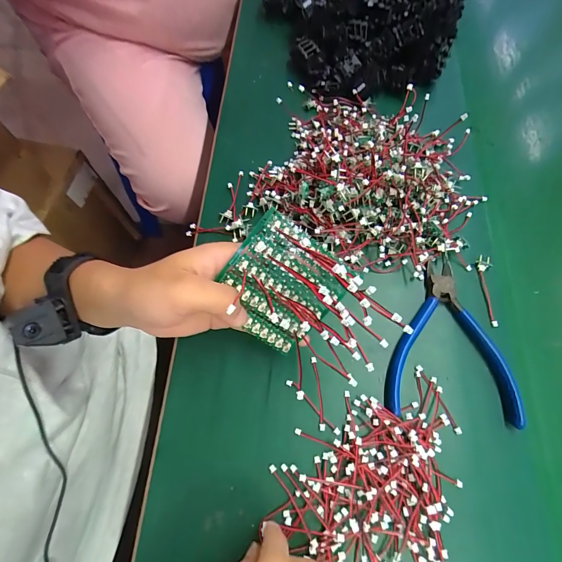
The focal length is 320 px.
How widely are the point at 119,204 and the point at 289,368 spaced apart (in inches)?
33.85

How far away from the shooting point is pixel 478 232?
12.81 inches

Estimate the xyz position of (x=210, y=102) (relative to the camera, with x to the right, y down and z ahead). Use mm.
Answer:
(-140, -352, 634)

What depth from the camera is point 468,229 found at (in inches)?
12.81

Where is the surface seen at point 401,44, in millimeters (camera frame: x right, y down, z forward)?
(140, -274, 371)

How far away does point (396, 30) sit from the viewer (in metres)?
0.367

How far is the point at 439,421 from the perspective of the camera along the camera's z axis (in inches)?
10.18

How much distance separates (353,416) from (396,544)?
87 mm

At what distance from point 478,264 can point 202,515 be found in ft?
1.045

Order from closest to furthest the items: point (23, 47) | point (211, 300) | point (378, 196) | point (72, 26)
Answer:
point (211, 300)
point (378, 196)
point (72, 26)
point (23, 47)

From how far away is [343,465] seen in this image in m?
0.245

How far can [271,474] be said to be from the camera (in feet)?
0.804

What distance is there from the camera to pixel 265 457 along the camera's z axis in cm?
25.0

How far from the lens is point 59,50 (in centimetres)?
50.8

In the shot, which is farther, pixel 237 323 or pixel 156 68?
pixel 156 68

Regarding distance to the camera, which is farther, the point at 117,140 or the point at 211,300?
the point at 117,140

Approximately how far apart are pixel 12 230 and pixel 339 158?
0.309 meters

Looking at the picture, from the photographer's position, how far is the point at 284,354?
0.271 metres

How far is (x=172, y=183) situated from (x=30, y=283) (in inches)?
11.49

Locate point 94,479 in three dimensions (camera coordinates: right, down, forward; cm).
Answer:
(-20.7, 22.0, 35.5)

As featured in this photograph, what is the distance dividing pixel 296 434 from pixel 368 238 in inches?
7.35

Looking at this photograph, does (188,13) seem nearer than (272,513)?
No

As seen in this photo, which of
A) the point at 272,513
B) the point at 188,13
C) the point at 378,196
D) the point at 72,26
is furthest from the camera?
the point at 188,13
